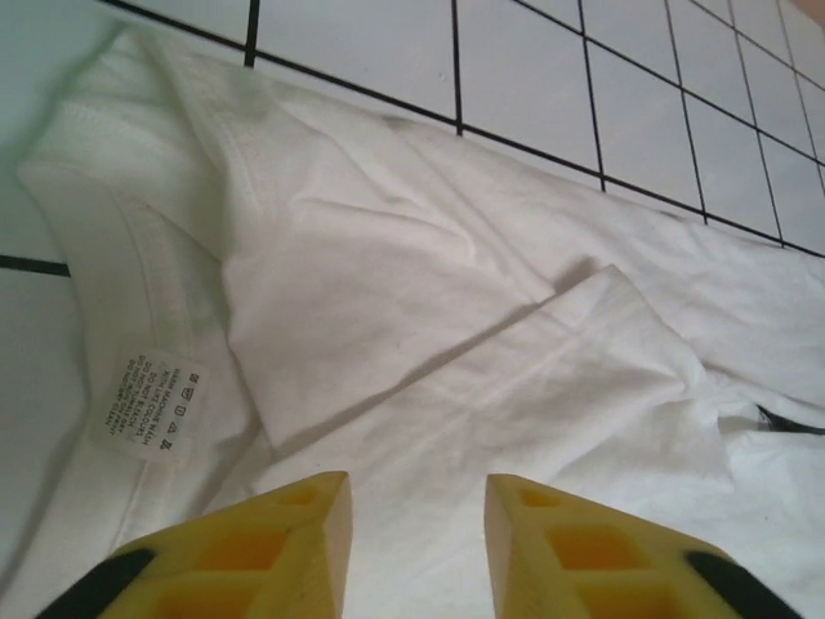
What's the distance from my viewpoint to the fabric at column 451, row 315? Tell me briefly.
Around 215 millimetres.
How far away from the viewer does the white sewn-in care label sit? Tell me briefly.
Roughly 152 millimetres.
Quick one: is the white sewn-in care label under 10 millimetres wide?
nope
